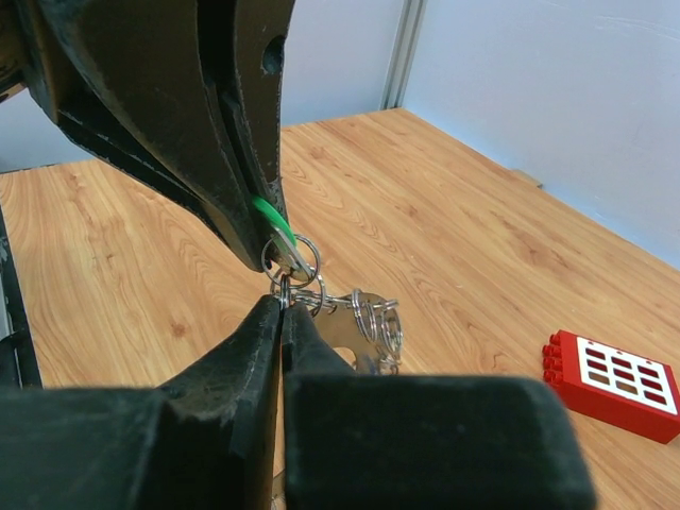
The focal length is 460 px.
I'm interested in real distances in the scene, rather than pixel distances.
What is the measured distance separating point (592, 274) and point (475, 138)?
0.341 meters

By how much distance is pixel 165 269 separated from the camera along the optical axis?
0.461 meters

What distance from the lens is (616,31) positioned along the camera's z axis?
60.7cm

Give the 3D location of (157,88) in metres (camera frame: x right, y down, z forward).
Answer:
(-0.032, -0.029, 0.077)

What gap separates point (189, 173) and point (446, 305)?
1.381 ft

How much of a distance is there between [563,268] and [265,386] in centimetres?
56.9

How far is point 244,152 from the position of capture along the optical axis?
0.364ft

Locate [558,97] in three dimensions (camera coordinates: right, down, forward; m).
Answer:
(0.316, -0.230, 0.686)

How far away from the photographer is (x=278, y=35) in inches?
3.77

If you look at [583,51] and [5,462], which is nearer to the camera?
[5,462]

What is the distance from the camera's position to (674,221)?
2.018ft

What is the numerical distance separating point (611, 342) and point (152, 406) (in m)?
0.544

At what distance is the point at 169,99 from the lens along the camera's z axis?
8.2cm

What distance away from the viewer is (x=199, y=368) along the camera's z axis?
0.087 meters

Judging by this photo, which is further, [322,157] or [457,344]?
[322,157]

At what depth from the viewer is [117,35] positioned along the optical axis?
2.37 inches

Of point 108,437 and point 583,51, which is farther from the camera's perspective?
point 583,51

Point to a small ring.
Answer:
[289, 274]
